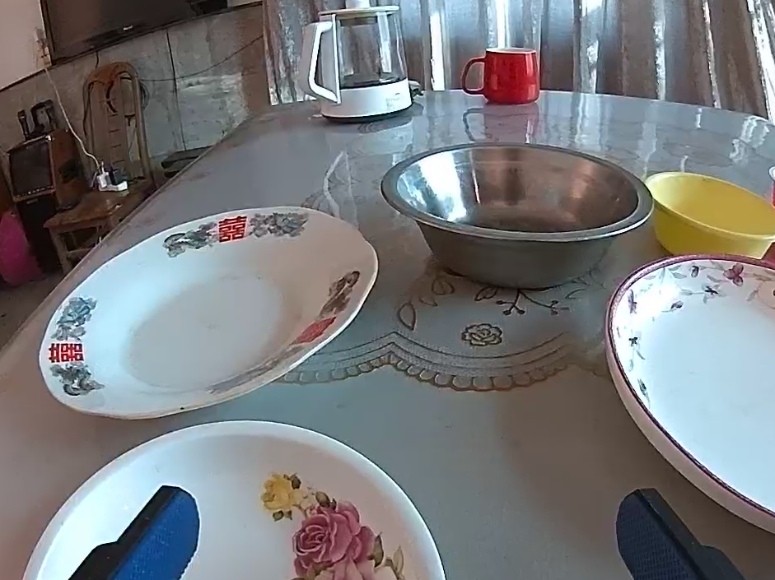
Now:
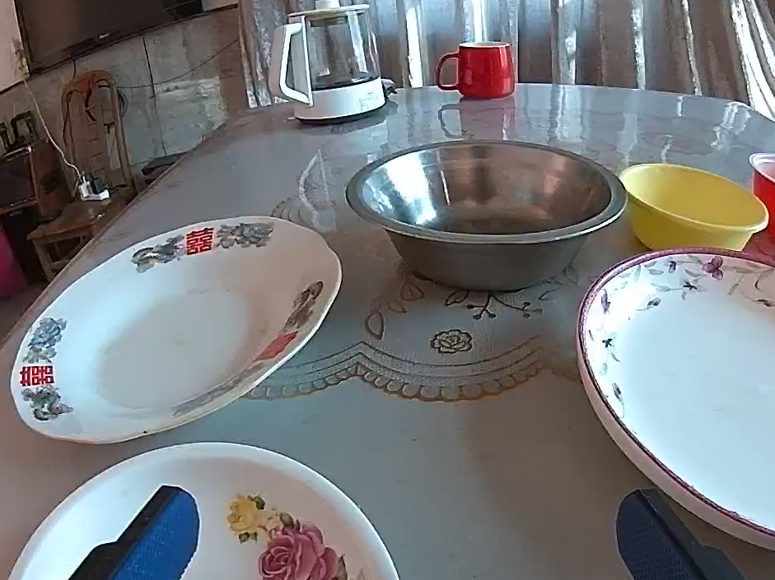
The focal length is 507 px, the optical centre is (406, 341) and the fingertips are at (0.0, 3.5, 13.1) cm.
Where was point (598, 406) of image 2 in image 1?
[628, 399]
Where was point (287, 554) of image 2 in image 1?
[321, 533]
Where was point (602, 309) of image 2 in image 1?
[629, 309]
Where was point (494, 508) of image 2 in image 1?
[525, 493]
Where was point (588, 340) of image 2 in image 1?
[616, 337]
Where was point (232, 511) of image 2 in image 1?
[267, 489]
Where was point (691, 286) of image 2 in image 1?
[712, 291]
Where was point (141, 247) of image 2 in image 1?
[172, 232]
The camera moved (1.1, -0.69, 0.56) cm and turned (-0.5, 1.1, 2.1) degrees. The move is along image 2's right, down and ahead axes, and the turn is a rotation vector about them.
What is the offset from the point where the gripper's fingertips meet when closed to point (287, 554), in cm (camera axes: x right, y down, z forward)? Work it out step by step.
Match in image 1: (321, 533)
Lens distortion: too large to triangulate
Depth ≈ 15.7 cm
Right of the camera ≈ -4.0 cm
Down from the camera ≈ 7.2 cm
From the fingertips = (right, down, depth) - fingertips = (-4.0, 7.2, 15.7) - (0.0, 3.5, 13.1) = (-4.0, 3.7, 2.6) cm
Would closing now pinch that exact spot? no
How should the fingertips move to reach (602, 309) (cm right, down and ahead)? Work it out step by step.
Match in image 1: (629, 309)
Lens distortion: too large to triangulate
Depth ≈ 23.0 cm
Right of the camera ≈ 9.4 cm
Down from the camera ≈ -1.5 cm
From the fingertips = (right, down, depth) - fingertips = (9.4, -1.5, 23.0) - (0.0, 3.5, 13.1) = (9.4, -5.0, 9.9) cm
Would closing now pinch that exact spot? no
